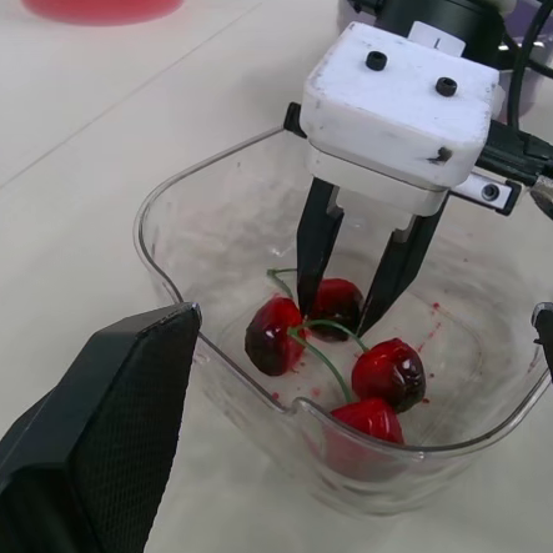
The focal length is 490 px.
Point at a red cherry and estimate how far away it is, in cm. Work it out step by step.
Pixel: (390, 372)
Endpoints: (359, 397), (420, 358)
Size in pixels = √((420 − 359)² + (397 − 358)²) = 72 px
Real size ≈ 3.0 cm
Distance from the camera = focal length × real size / size in pixels = 490 × 3.0 / 72 = 20.4 cm
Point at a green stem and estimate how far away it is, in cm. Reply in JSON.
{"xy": [292, 331], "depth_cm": 20.7}
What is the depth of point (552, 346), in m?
0.095
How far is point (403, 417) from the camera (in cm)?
21.1
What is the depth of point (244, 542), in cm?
17.2
